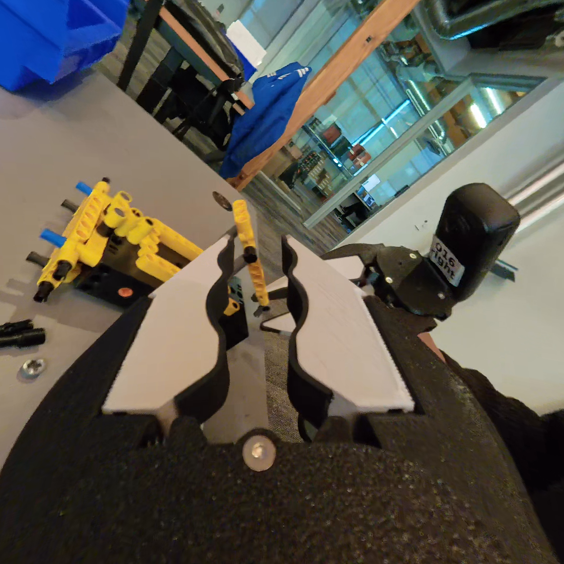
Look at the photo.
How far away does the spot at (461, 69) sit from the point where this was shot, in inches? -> 131.0 inches from the camera.
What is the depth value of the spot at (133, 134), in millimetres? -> Its depth is about 298 millimetres.
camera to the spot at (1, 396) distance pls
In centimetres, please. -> The depth is 10.2 centimetres.
